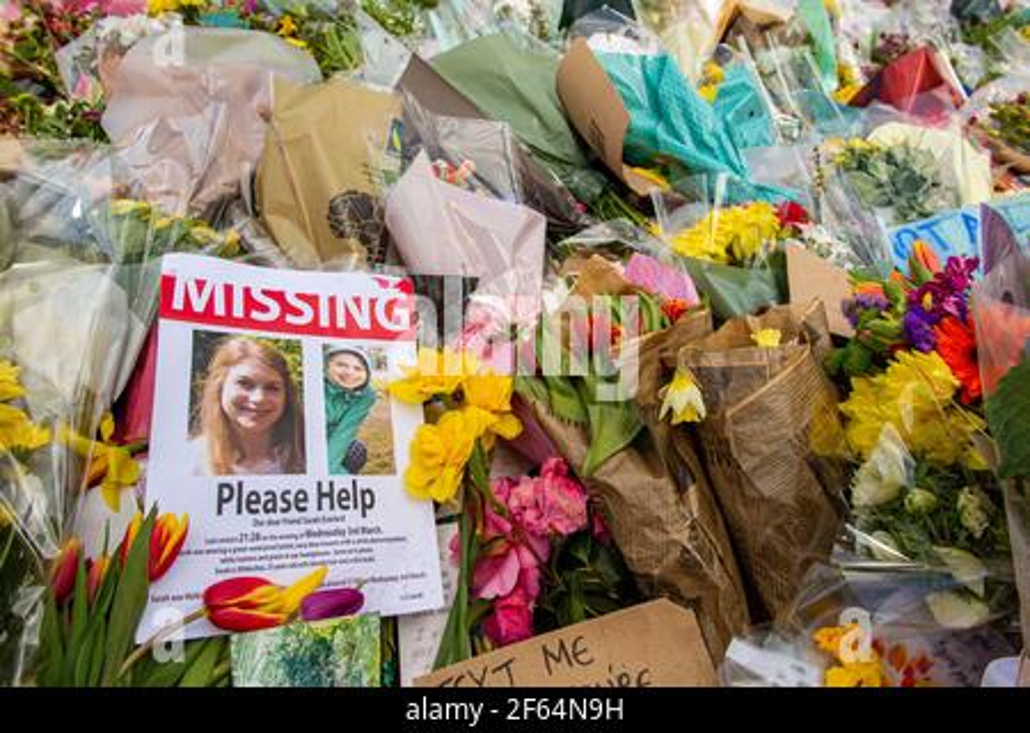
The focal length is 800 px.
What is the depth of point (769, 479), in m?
0.911
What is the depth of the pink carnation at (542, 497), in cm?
93.3
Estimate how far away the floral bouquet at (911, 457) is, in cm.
81.1
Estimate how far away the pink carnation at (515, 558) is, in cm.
93.8
